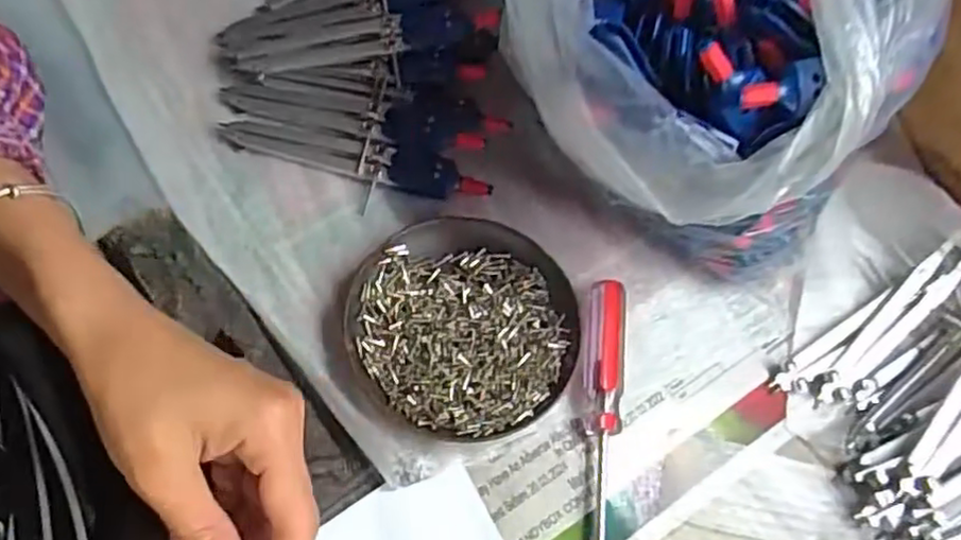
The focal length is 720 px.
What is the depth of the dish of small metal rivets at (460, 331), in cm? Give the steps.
Edges: (343, 331), (581, 331)
Physical size ~ 12.2 cm
Apparent size = 581 - 343 = 238 px
Depth = focal length * physical size / apparent size = 720 * 12.2 / 238 = 36.9 cm
